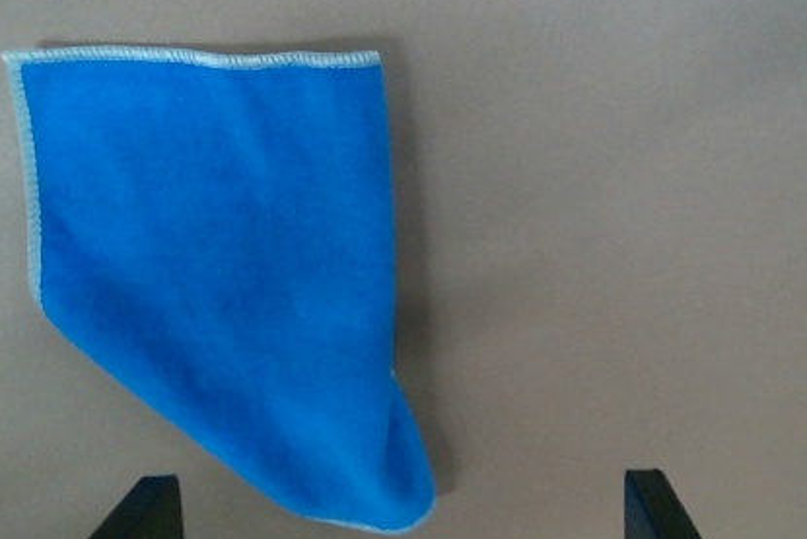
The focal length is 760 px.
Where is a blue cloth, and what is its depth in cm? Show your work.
Pixel: (210, 224)
Endpoints: (191, 51), (243, 474)
Apparent size = sqrt((243 - 191)^2 + (474 - 51)^2) = 426 px
Real size ≈ 21.1 cm
Distance from the camera = focal length * real size / apparent size = 760 * 21.1 / 426 = 37.6 cm
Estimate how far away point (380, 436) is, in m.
0.36
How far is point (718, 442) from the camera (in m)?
0.39
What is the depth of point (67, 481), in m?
0.41
